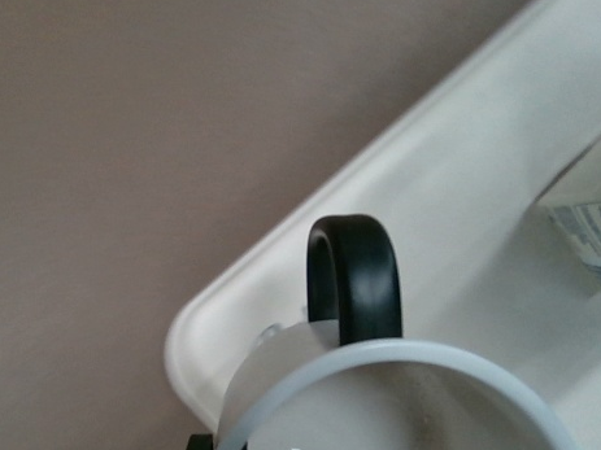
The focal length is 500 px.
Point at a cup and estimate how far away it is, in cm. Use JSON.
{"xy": [416, 432], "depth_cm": 17.3}
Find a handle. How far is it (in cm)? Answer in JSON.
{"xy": [352, 263], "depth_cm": 12.1}
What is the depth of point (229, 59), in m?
0.229
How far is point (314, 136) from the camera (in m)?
0.234
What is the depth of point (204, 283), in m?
0.247
